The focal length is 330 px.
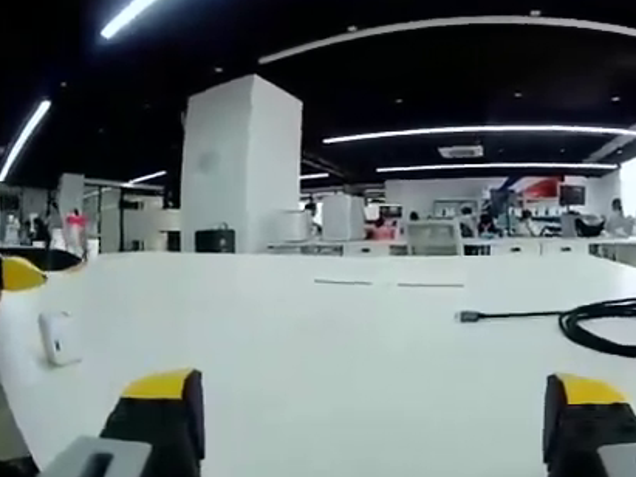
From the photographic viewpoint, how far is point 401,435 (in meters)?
0.14

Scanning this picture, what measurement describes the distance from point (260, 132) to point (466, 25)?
2377mm

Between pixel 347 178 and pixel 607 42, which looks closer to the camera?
pixel 607 42

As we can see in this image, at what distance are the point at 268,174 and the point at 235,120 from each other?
71.1 centimetres

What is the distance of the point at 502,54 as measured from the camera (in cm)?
268.1

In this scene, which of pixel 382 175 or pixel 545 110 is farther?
pixel 382 175

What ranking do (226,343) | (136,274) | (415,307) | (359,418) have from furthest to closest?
(136,274), (415,307), (226,343), (359,418)

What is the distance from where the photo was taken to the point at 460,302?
0.41 meters

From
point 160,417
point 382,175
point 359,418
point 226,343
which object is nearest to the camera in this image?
point 160,417

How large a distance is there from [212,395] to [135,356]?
110 mm

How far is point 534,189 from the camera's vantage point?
16.235 feet

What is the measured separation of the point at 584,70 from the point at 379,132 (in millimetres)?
3424

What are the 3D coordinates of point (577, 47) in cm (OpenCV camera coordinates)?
(255.7, -201.9, 211.9)

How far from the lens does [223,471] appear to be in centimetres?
11.6

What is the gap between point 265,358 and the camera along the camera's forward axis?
258 millimetres

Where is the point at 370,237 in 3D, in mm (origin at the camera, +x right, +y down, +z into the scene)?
(514, -7, 3171)

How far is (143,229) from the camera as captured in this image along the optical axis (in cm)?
689.3

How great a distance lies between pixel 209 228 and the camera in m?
3.48

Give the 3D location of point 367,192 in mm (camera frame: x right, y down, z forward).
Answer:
(873, -813, 5733)

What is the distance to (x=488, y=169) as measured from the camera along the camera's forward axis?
5229 millimetres

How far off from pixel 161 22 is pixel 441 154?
466.5 centimetres

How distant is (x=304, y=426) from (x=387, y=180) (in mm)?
6122

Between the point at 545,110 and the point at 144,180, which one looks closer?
the point at 545,110
